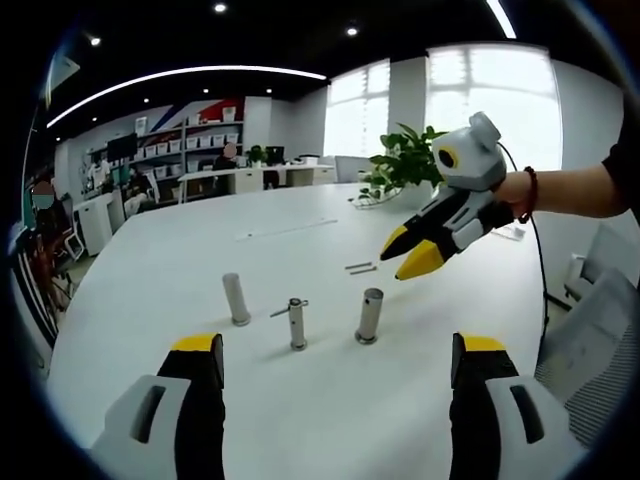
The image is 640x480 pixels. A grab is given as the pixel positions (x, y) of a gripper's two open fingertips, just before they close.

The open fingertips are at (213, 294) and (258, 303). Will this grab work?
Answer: Yes

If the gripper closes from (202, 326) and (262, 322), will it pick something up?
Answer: No

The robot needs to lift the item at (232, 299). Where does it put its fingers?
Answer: [[210, 300], [262, 296]]

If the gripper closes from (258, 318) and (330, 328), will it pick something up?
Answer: Yes

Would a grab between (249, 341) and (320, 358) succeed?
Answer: No

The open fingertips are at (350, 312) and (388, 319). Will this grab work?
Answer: Yes

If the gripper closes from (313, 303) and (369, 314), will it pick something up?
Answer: No

